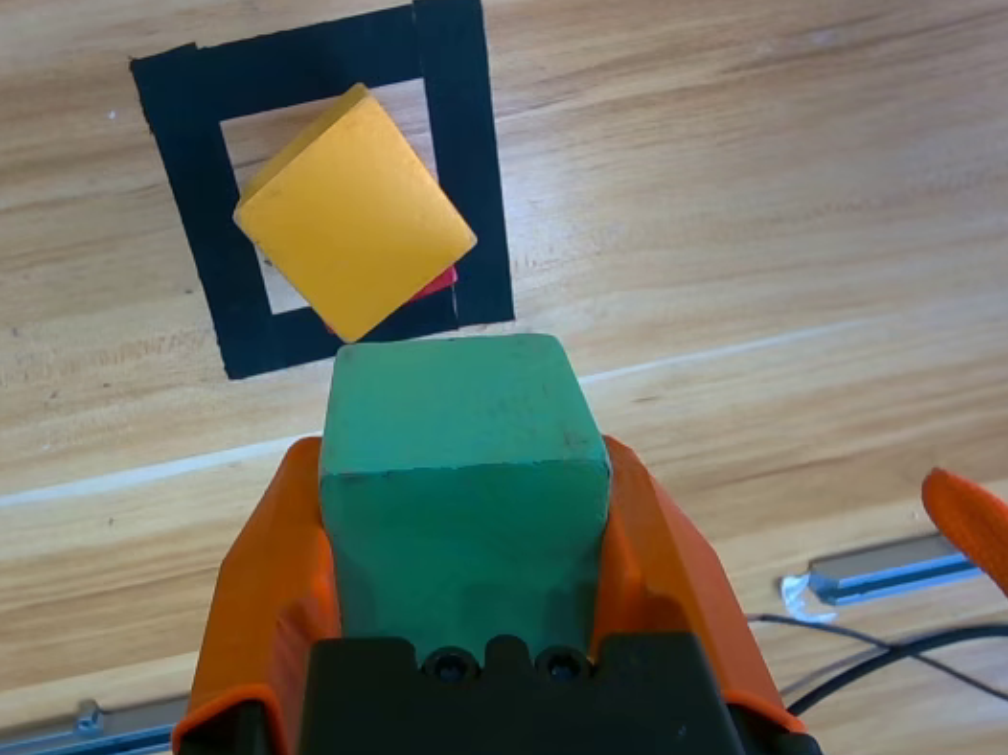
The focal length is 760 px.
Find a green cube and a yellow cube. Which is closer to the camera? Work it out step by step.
Green cube: pixel (458, 481), depth ≈ 11.2 cm
Yellow cube: pixel (355, 213), depth ≈ 16.1 cm
Depths: 11.2 < 16.1
Answer: green cube
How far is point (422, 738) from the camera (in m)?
0.073
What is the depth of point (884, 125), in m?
0.247
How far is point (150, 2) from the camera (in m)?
0.208
